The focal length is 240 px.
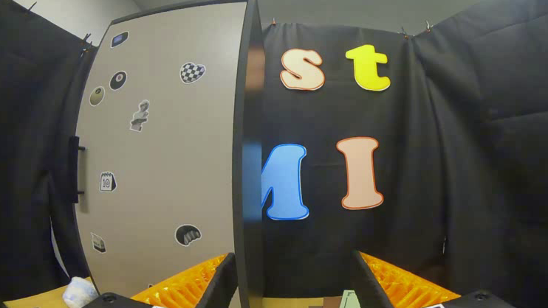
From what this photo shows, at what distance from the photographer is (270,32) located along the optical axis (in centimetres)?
100.9

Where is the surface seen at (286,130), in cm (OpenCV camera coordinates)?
(4.5, -10.3, 88.3)

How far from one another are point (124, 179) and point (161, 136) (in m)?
0.11

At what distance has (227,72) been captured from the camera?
39.3cm

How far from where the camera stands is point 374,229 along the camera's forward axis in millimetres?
756

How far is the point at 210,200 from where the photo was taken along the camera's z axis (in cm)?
36.8

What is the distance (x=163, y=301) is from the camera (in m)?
0.08

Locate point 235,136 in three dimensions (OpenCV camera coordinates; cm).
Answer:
(-6.4, -3.2, 38.2)

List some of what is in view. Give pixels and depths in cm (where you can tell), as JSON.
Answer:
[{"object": "cabinet", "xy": [166, 160], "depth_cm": 37.2}, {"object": "handle", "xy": [73, 169]}]

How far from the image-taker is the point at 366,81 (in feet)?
2.97

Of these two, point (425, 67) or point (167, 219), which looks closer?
point (167, 219)

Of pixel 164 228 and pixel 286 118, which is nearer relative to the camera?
pixel 164 228

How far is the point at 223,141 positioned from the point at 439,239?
31.06 inches

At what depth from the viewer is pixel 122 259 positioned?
346 mm

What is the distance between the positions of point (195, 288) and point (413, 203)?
82.7cm

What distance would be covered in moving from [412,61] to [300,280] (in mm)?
1136

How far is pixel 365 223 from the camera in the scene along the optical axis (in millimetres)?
768

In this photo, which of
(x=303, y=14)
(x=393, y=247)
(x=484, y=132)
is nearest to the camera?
(x=484, y=132)
